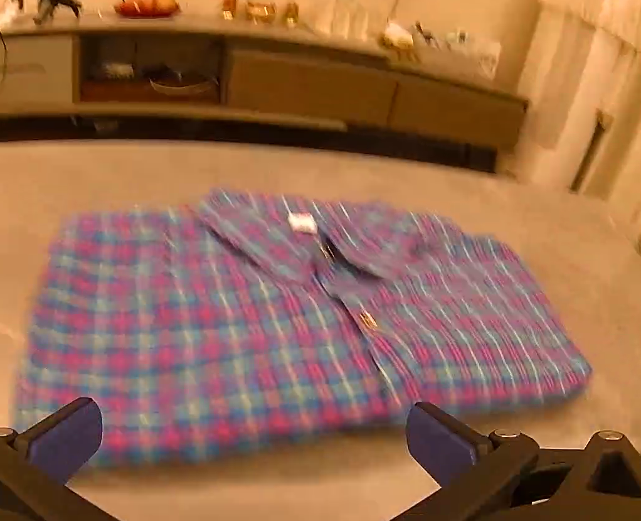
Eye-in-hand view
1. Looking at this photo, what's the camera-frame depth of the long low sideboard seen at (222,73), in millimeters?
1465 mm
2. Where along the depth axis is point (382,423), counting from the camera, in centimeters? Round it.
26 cm
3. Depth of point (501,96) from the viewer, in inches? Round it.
66 in
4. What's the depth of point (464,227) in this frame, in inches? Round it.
21 in
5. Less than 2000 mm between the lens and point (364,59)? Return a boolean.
True
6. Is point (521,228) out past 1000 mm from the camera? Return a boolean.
False
